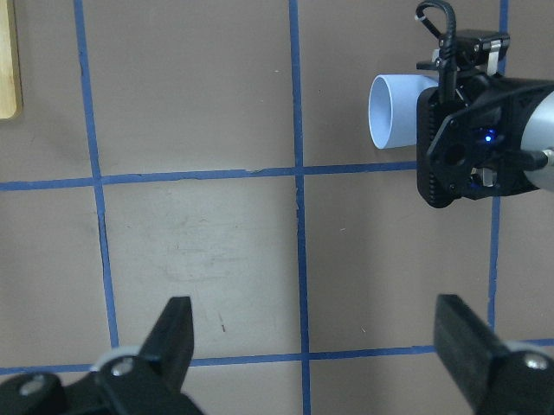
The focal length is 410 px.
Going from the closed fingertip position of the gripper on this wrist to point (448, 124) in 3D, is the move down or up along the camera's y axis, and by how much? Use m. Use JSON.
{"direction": "up", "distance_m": 0.090}

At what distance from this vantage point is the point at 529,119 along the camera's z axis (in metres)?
0.25

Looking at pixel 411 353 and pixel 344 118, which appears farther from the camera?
pixel 411 353

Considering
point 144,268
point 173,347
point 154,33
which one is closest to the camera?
point 173,347

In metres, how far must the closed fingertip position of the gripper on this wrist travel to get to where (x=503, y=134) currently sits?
0.18

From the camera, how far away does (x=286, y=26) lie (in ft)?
1.50

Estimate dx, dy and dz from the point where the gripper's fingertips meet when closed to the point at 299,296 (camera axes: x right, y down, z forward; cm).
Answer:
(0.7, 7.3, 34.5)

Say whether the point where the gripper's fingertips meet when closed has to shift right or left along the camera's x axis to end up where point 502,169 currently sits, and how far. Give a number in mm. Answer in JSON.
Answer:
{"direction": "right", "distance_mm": 134}

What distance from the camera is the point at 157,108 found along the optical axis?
0.47 m

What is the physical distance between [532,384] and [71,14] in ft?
1.73

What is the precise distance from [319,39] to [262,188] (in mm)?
182

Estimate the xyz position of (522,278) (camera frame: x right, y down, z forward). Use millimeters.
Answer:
(300, 91, 508)

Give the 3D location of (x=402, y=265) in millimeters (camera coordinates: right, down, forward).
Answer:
(146, 74, 502)

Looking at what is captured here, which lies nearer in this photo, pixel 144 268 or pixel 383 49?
pixel 383 49

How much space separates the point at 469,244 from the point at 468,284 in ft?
0.17

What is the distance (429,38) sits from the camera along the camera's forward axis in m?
0.46

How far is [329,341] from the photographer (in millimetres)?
515

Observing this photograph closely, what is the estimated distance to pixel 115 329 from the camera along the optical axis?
0.51 meters

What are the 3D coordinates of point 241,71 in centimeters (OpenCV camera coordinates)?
(-4.8, -15.5, 46.3)

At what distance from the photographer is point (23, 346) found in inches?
19.90

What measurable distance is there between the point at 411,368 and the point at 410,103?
1.110 ft

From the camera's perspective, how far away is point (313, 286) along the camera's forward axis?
0.50 metres

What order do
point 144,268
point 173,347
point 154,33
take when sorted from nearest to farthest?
point 173,347, point 154,33, point 144,268

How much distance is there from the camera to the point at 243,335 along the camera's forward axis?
51.1cm

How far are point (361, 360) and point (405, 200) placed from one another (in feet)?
0.70

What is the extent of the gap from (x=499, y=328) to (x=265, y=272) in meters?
0.31
